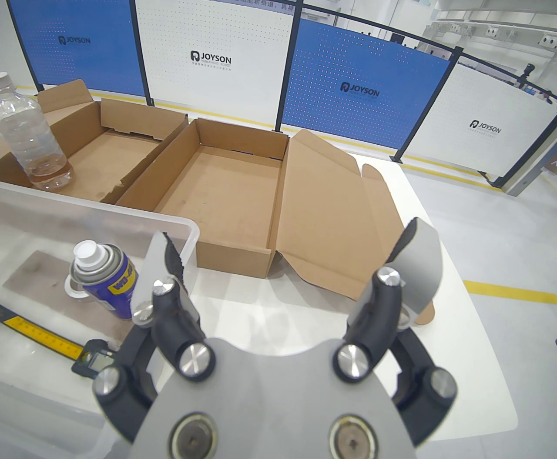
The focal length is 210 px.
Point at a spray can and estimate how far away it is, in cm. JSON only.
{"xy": [109, 278], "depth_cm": 17.3}
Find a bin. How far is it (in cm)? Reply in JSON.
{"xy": [109, 214], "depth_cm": 22.3}
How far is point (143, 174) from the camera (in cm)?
30.8
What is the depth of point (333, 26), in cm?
171.1
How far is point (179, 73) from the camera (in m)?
2.08
